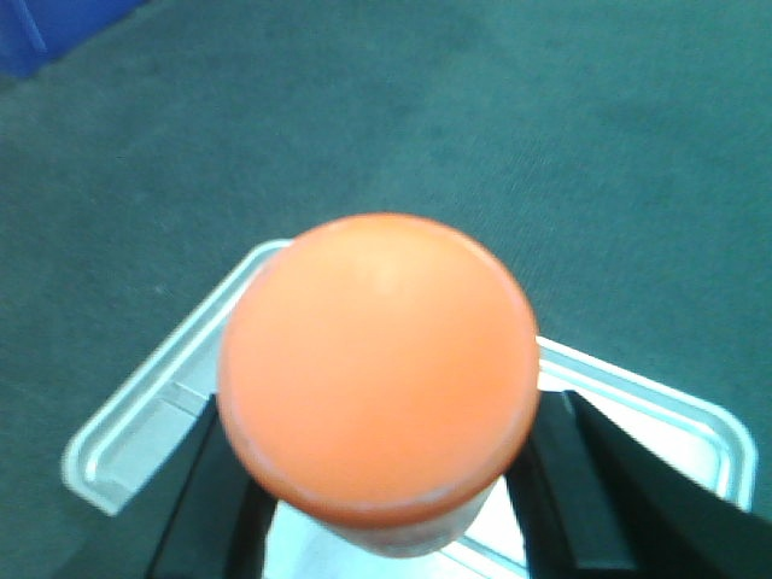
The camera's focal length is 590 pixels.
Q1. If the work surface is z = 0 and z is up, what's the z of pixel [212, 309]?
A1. 0.0 inches

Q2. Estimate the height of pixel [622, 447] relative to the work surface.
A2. 5.9 inches

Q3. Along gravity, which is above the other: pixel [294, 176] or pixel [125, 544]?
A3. pixel [125, 544]

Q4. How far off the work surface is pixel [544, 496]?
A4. 5.8 inches

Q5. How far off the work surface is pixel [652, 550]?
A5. 6.2 inches

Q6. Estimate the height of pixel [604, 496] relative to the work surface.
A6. 5.9 inches

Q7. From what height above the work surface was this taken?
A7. 9.2 inches

